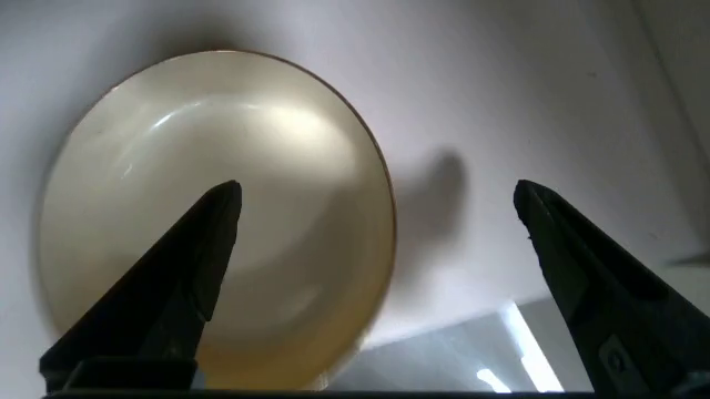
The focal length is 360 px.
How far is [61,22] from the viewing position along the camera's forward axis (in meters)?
0.172

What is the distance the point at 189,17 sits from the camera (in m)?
0.169

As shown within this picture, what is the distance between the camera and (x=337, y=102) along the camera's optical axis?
148 mm

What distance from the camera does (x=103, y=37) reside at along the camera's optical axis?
0.170 m

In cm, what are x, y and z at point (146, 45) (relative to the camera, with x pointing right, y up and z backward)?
(-9.6, 7.2, -17.0)

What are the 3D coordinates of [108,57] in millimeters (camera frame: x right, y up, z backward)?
(-114, 67, -170)

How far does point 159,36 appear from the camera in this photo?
169 millimetres

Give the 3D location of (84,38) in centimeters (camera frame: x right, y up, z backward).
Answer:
(-12.5, 7.6, -17.0)

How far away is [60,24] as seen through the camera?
6.75 inches

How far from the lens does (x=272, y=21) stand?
0.521 ft

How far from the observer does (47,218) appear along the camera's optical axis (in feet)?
0.509

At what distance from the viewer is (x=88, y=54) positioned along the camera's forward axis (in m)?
0.170
